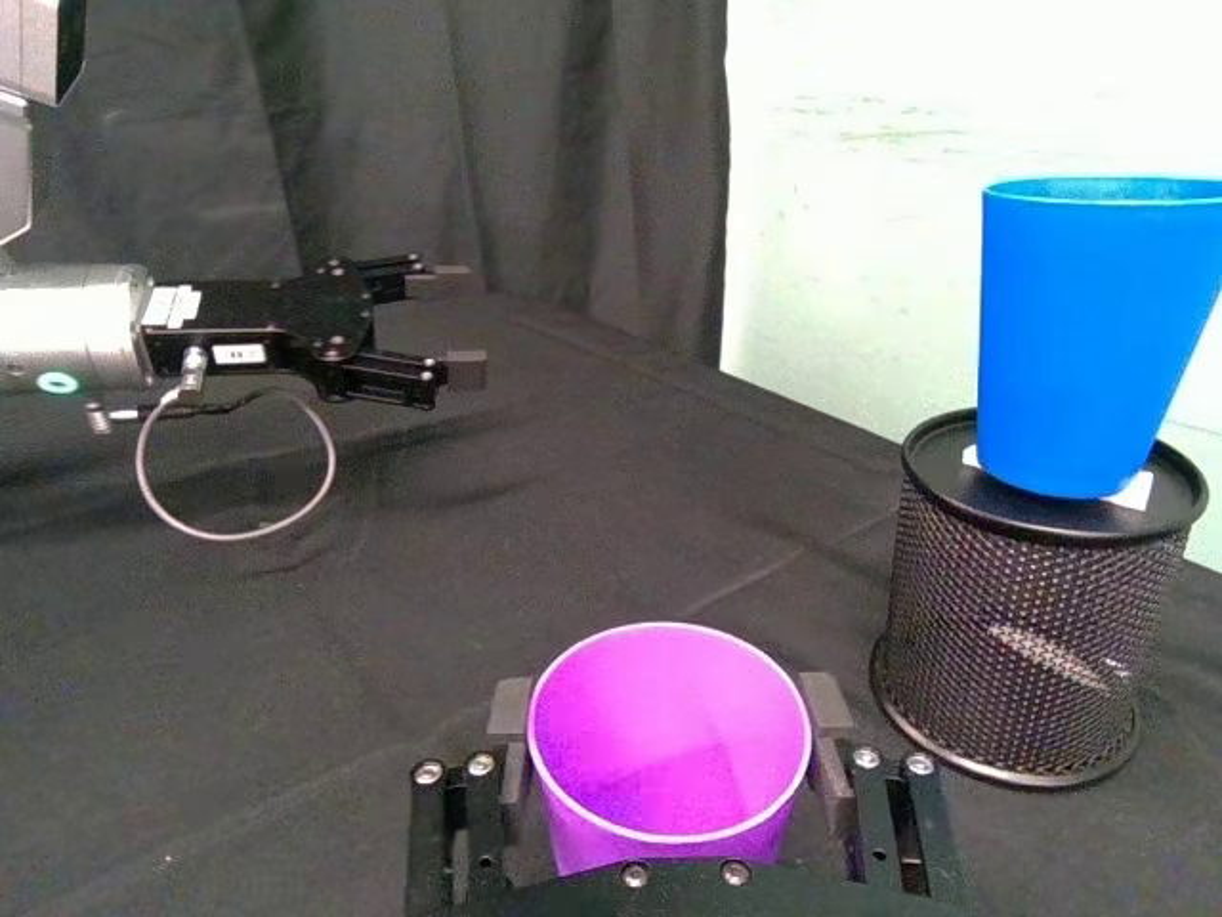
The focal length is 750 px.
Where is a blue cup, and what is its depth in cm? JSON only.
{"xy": [1100, 337], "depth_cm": 18.7}
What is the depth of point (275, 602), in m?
0.345
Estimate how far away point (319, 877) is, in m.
0.222
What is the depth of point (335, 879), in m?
0.221
